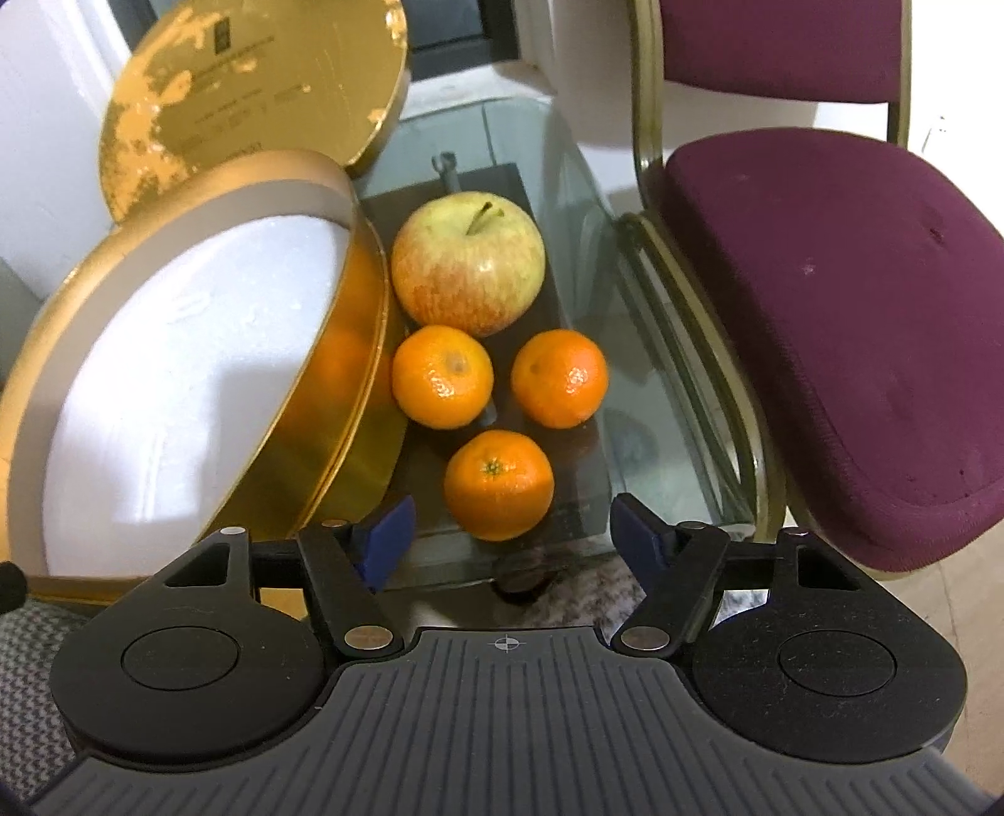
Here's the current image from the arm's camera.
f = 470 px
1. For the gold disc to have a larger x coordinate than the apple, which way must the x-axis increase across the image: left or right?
Left
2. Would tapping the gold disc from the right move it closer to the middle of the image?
No
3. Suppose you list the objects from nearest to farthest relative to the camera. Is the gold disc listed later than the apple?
Yes
